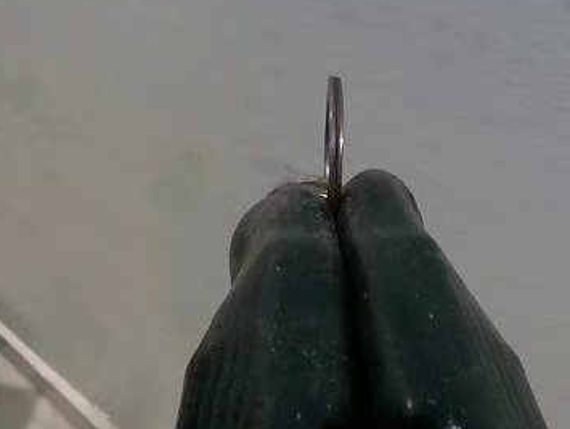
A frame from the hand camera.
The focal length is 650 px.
Find out if the spot at pixel (485, 349) is farther than 14 cm from the camera
1: No
2: Yes
1
Can you estimate how far the spot at pixel (304, 198) is from the spot at pixel (349, 256)?
1: 1.5 cm
2: 2.7 cm
3: 4.6 cm
1
Ranking the spot at pixel (349, 256) and the spot at pixel (71, 126) by distance from the camera, which comes out farther?
1: the spot at pixel (71, 126)
2: the spot at pixel (349, 256)
1
